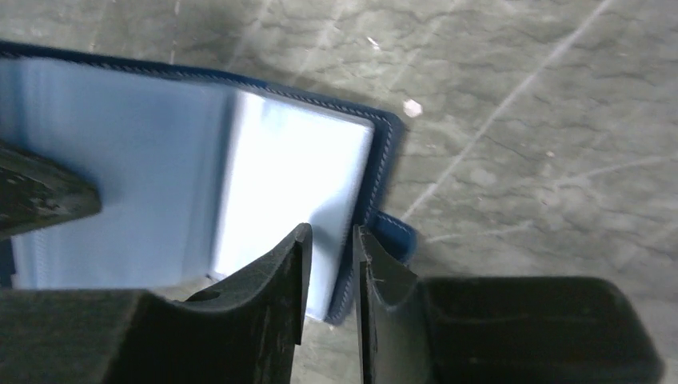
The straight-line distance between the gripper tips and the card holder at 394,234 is 2.9 cm.
